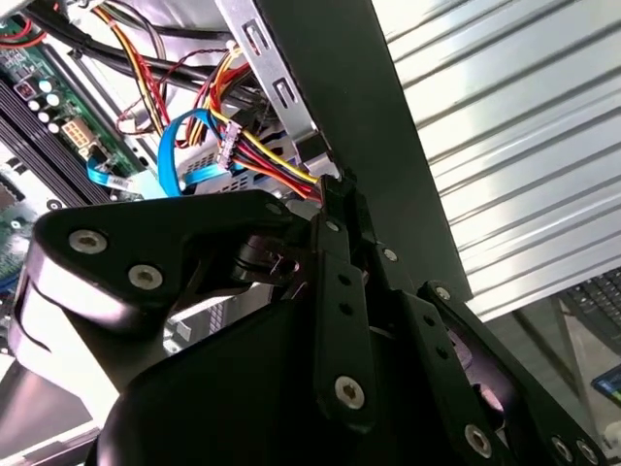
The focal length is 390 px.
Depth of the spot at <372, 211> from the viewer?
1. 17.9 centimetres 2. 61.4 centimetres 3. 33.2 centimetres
1
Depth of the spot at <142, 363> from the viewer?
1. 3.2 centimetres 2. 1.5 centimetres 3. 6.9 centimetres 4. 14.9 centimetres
3
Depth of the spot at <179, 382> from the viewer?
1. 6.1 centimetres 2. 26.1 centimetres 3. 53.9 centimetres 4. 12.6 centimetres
1
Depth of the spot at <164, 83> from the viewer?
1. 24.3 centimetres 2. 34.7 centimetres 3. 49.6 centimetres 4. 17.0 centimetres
1
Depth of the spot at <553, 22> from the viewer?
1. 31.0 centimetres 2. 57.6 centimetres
1
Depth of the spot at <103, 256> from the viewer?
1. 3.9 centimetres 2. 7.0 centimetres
2
